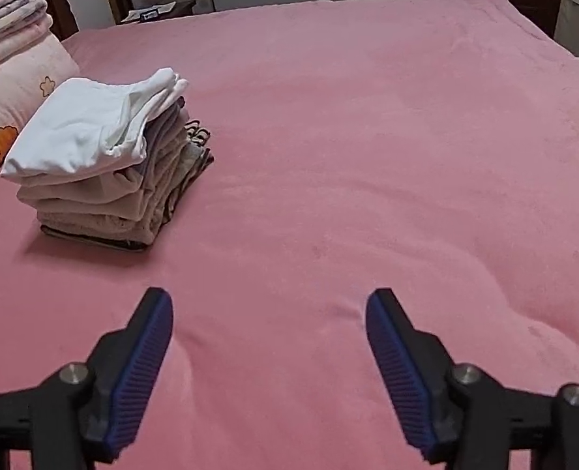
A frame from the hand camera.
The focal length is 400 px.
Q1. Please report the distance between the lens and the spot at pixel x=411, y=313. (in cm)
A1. 41.6 centimetres

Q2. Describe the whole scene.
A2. A wide, mostly bare pink surface that looks like a bed fills the view, with a neat stack of folded cloth on its left side. The stack has a white piece on top and greyish-brown ones below. Two dark gripper fingers reach in from the bottom, holding nothing, and part of a pillow-like item shows at the upper left.

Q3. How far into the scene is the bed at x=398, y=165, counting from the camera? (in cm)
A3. 59.5 centimetres

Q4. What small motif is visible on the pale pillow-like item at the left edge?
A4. A small flower outline

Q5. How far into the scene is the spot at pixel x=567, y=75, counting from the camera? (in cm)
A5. 70.5 centimetres

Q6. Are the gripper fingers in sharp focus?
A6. No, they look slightly blurry

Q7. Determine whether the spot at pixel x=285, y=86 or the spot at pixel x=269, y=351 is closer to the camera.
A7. The spot at pixel x=269, y=351

